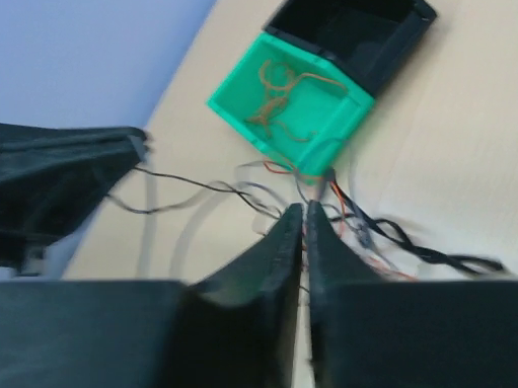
hmm, the black bin near (359, 17)... left of my hand or right? Reply in plain English. -> Right, I think.
After going 570 millimeters forward, am I still short of the black bin near (359, 17)? True or false? -> False
